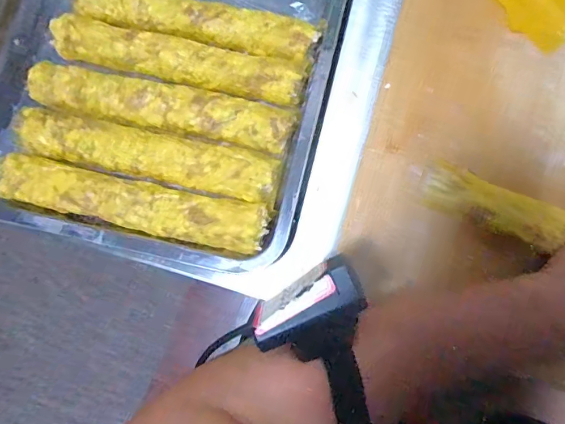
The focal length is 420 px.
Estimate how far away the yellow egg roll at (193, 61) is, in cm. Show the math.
Edge pixels: (50, 32), (304, 89)
Real span ~ 23.4 cm
Span in the image = sqrt((304 - 50)**2 + (89 - 32)**2) = 260 px
Depth = focal length * real span / span in the image = 420 * 23.4 / 260 = 37.8 cm
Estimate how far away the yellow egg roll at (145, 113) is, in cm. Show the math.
Edge pixels: (26, 78), (291, 134)
Real span ~ 23.8 cm
Span in the image = sqrt((291 - 26)**2 + (134 - 78)**2) = 271 px
Depth = focal length * real span / span in the image = 420 * 23.8 / 271 = 36.9 cm
